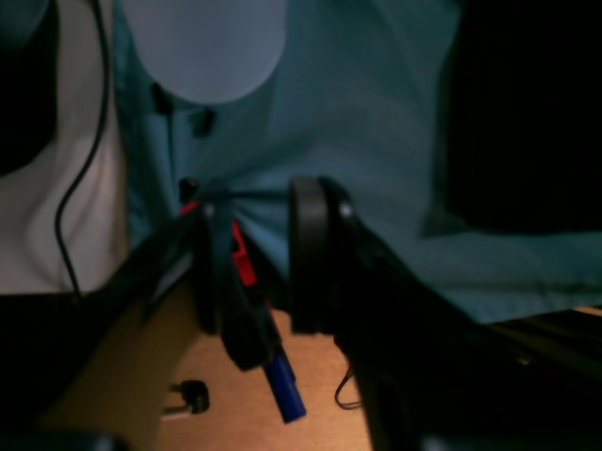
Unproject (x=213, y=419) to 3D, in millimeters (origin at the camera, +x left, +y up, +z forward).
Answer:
(242, -534, 978)

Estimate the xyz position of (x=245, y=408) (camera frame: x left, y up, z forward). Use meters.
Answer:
(0.155, -0.506, 0.991)

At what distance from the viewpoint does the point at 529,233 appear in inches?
9.39

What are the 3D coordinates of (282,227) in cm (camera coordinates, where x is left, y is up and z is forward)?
(1.1, -0.1, 21.3)

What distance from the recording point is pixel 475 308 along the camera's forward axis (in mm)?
239

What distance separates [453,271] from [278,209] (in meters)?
0.114

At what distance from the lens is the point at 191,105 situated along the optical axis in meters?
0.197

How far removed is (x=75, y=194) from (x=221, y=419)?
964mm

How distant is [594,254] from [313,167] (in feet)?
0.620

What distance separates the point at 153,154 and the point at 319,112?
96mm

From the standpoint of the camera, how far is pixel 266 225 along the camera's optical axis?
0.212 m

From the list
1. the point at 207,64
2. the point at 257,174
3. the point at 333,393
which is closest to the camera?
the point at 207,64

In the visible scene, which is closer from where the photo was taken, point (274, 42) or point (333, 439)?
point (274, 42)

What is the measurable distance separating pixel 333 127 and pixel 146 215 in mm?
117

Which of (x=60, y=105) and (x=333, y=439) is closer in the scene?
(x=60, y=105)

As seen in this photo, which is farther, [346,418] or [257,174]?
[346,418]

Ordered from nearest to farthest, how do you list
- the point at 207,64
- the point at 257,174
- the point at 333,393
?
1. the point at 207,64
2. the point at 257,174
3. the point at 333,393

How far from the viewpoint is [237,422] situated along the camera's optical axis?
0.989m

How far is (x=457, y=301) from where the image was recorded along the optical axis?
0.777ft

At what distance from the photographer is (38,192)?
0.197m

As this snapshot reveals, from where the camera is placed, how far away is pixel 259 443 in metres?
1.000

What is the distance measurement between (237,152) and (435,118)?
0.386 ft

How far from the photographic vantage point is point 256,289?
0.206 metres
